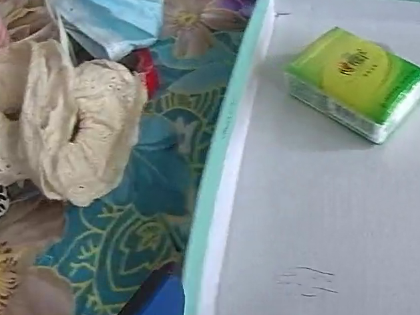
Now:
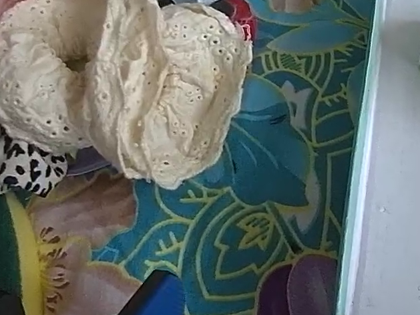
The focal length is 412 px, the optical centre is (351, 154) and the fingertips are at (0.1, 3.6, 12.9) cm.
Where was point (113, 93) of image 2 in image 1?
[34, 137]
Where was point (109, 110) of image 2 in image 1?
[33, 149]
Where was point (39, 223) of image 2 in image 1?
out of view
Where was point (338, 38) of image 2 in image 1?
[224, 76]
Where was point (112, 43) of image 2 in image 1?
[32, 100]
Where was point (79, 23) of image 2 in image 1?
[17, 82]
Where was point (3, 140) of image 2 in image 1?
out of view
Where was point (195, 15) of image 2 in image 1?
[102, 69]
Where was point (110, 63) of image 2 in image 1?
[31, 115]
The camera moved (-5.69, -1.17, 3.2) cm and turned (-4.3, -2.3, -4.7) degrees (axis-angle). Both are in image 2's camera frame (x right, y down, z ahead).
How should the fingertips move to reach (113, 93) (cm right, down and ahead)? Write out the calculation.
In image 1: (34, 137)
Lens distortion: too large to triangulate
Estimated depth ~ 12.2 cm
Right of the camera ~ -8.1 cm
Down from the camera ~ -2.1 cm
From the fingertips = (right, down, depth) - fingertips = (-8.1, -2.1, 12.2) - (0.1, 3.6, 12.9) = (-8.2, -5.7, -0.7) cm
If I closed now, would that point be between the fingertips? no
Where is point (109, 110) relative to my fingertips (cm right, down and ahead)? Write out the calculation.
In image 1: (33, 149)
Lens distortion: too large to triangulate
Estimated depth ~ 12.2 cm
Right of the camera ~ -8.2 cm
Down from the camera ~ -1.5 cm
From the fingertips = (right, down, depth) - fingertips = (-8.2, -1.5, 12.2) - (0.1, 3.6, 12.9) = (-8.3, -5.1, -0.7) cm
If I closed now, would that point be between the fingertips? no
